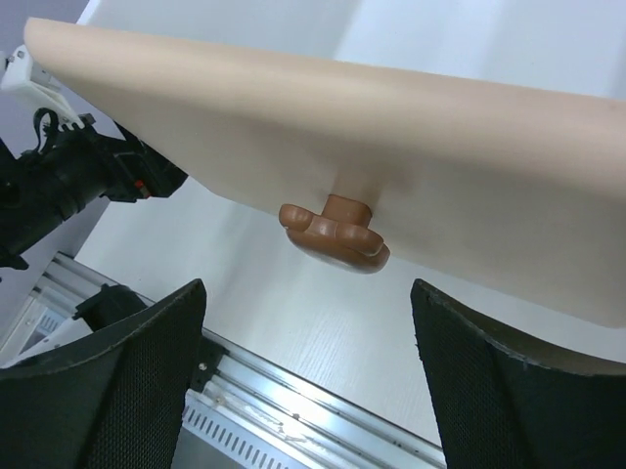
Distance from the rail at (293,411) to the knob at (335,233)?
Approximately 0.401m.
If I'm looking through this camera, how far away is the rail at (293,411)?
Estimated at 0.501m.
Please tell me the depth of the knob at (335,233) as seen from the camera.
Roughly 0.177m from the viewpoint.
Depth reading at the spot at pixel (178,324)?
That's 0.119m.
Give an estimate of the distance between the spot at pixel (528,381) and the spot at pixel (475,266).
Roughly 0.155m in a straight line.
